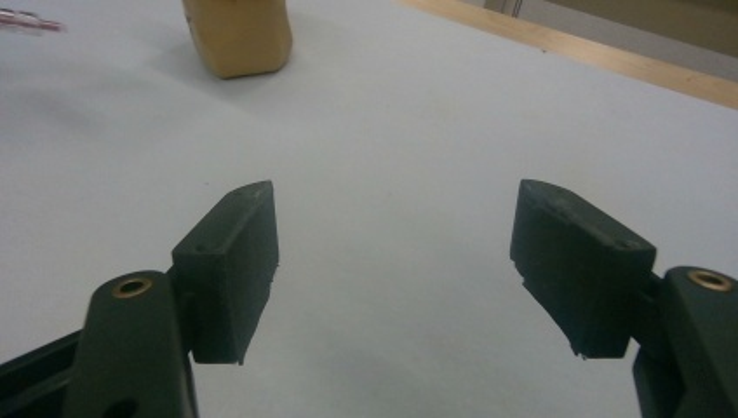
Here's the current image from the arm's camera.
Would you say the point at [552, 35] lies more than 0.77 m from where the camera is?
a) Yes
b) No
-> b)
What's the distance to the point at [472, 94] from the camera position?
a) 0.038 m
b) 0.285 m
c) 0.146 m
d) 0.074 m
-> b)
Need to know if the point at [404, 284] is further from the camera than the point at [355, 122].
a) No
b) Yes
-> a)
